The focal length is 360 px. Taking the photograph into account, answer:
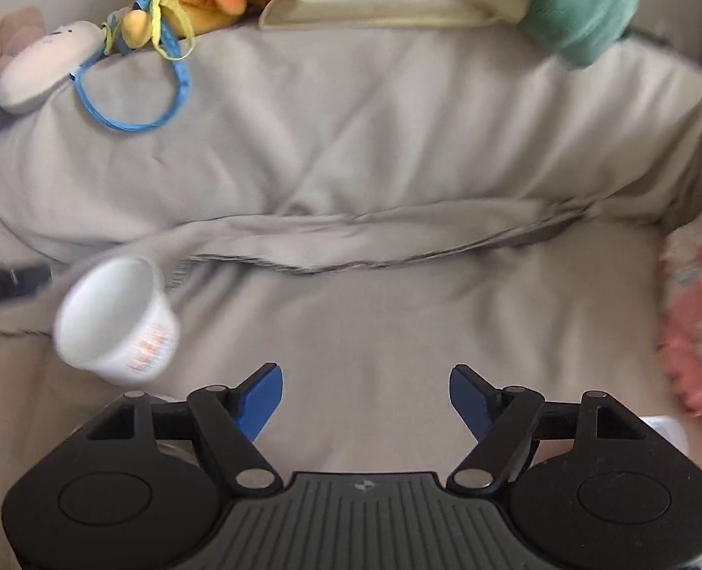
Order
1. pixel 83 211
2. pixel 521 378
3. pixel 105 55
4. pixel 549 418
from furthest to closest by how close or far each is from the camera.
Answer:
1. pixel 83 211
2. pixel 105 55
3. pixel 521 378
4. pixel 549 418

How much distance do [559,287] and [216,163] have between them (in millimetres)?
434

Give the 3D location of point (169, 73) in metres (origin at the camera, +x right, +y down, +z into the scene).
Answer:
(-0.214, -0.245, 0.342)

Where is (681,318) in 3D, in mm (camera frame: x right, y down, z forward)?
(382, 40, 300)

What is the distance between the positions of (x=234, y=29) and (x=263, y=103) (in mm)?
98

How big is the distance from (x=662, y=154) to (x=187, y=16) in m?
0.681

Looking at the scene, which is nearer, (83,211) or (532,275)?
(532,275)

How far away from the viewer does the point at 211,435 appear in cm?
7.1

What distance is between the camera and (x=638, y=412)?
0.260m

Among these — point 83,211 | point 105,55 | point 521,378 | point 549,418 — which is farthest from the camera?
point 83,211

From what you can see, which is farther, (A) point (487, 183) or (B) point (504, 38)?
(A) point (487, 183)

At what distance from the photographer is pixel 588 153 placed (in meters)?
0.415

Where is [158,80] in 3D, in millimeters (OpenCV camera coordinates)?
(-231, -241, 346)

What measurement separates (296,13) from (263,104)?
0.113 m

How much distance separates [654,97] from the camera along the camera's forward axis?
1.137 ft

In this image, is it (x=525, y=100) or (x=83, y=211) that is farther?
(x=83, y=211)

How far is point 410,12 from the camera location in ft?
1.026

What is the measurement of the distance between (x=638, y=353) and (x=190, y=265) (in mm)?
536

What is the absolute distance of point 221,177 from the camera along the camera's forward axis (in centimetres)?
43.8

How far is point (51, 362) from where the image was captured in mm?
367

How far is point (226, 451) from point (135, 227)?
511 millimetres

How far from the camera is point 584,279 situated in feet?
1.231

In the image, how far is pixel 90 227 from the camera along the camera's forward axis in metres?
0.450
